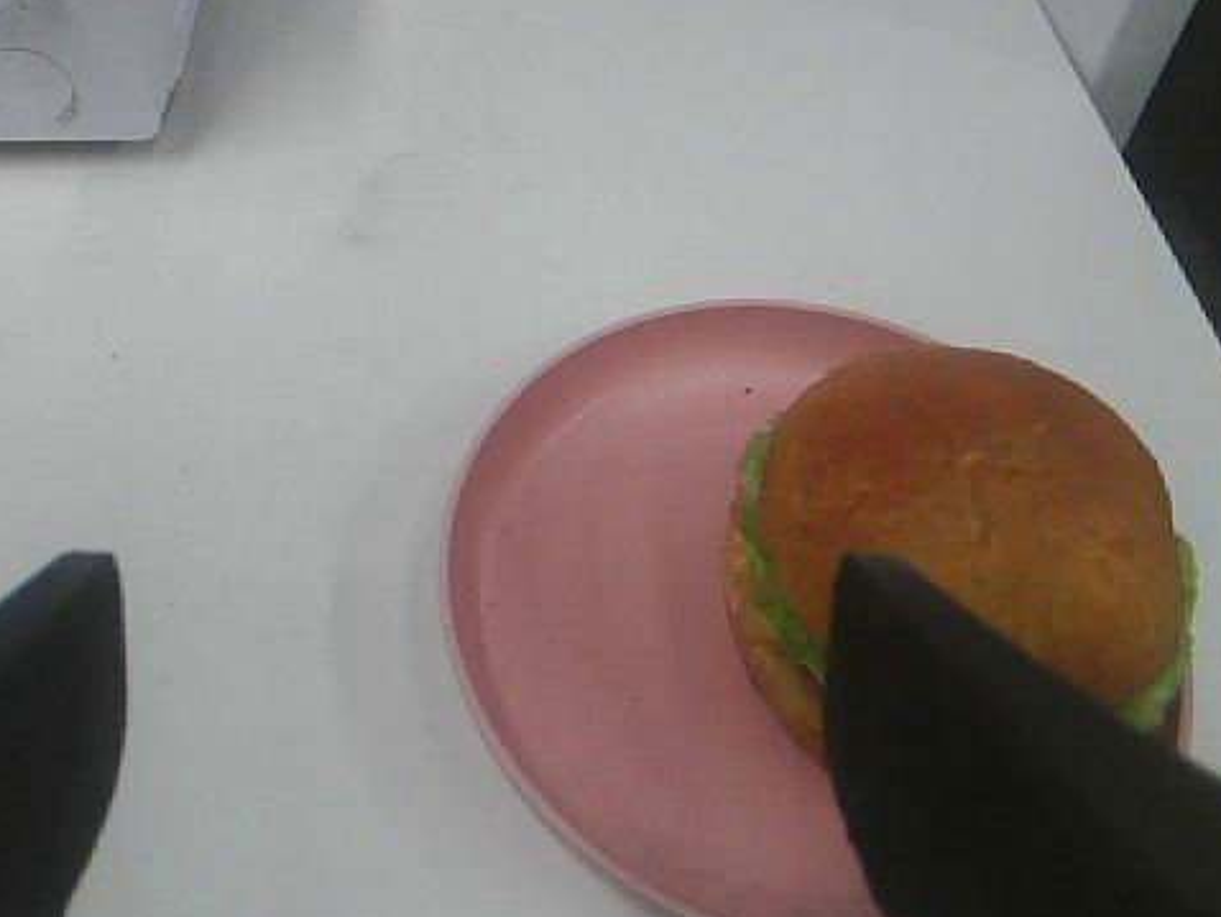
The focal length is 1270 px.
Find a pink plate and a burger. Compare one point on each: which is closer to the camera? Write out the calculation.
Pink plate: at (596, 586), depth ≈ 39.0 cm
Burger: at (961, 537), depth ≈ 29.3 cm
Compare the depths: 29.3 < 39.0
Closer to the camera: burger
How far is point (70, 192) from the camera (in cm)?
52.6
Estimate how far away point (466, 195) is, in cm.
52.3
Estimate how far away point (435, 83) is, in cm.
57.4
